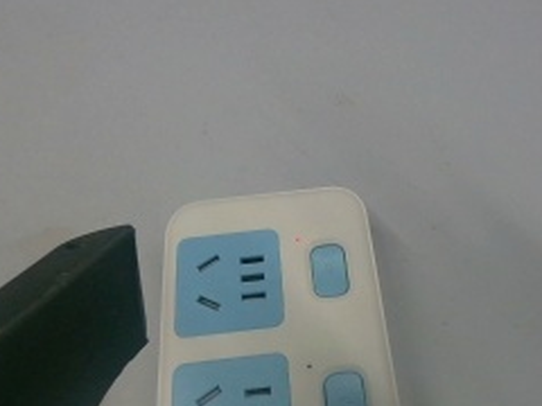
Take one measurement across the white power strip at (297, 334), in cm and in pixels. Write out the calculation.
Actual size ~ 6.9 cm
Edges: (161, 334), (387, 334)
Size in pixels = 387 - 161 = 226 px
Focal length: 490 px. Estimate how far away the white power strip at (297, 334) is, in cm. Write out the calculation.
Depth = focal length * actual size / size in pixels = 490 * 6.9 / 226 = 15.0 cm
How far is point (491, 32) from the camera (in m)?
0.248
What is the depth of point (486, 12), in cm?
25.5
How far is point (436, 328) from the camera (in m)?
0.178
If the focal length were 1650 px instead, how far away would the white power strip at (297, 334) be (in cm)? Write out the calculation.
Depth = focal length * actual size / size in pixels = 1650 * 6.9 / 226 = 50.4 cm
